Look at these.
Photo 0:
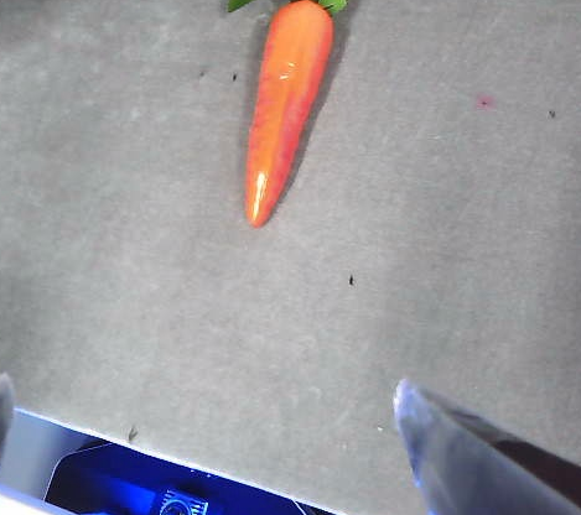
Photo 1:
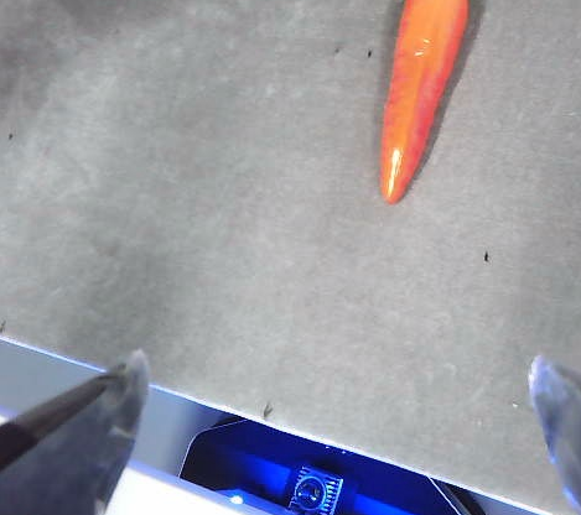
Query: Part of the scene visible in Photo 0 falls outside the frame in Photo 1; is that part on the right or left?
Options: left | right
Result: right
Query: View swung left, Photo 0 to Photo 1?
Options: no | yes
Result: yes
